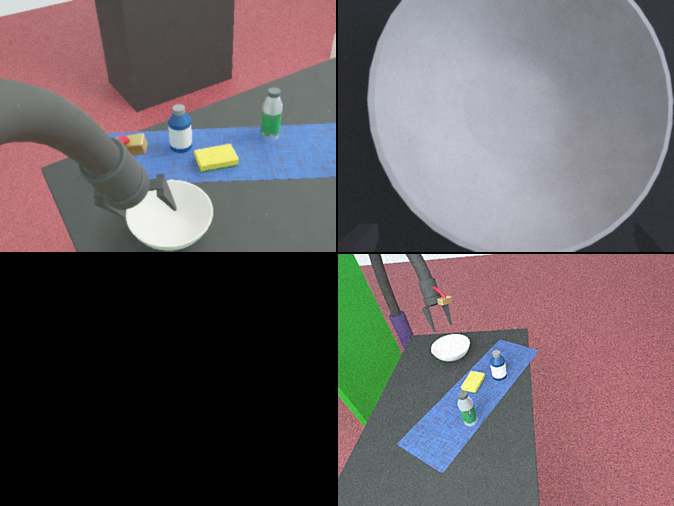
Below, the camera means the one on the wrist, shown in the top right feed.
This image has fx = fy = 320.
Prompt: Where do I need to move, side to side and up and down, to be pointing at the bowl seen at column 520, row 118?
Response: 1.1 centimetres to the right, 0.7 centimetres up

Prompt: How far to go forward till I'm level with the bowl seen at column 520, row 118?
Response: roughly 12.0 centimetres

